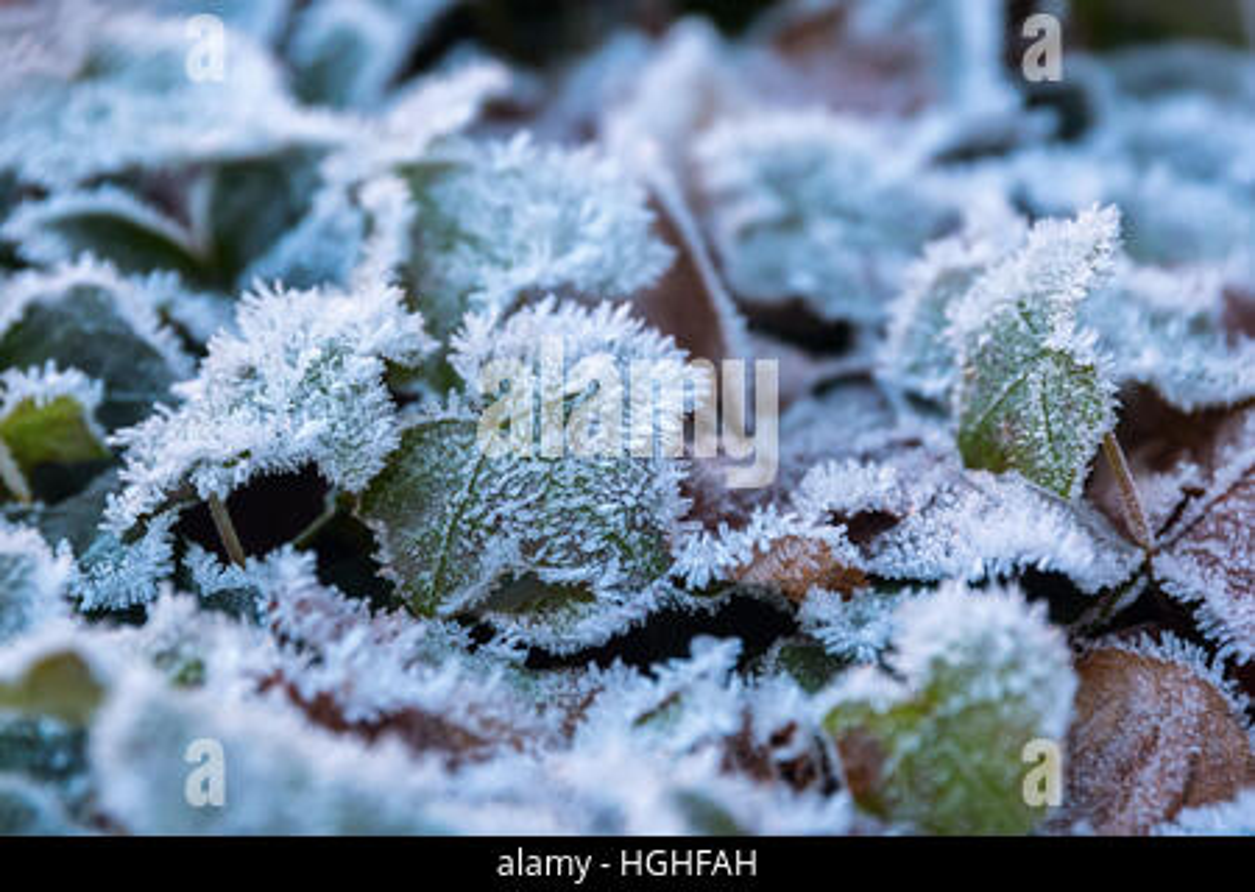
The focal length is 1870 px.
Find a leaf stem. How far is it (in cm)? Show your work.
Position in the image: (1128, 494)
Edges: (1108, 436), (1150, 556)
Size in pixels = sqrt((1150 - 1108)**2 + (556 - 436)**2) = 127 px
Physical size ~ 1.6 cm
Depth = focal length * physical size / size in pixels = 1870 * 1.6 / 127 = 23.6 cm
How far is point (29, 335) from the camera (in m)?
0.261
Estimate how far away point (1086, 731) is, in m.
0.225
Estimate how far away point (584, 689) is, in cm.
22.8
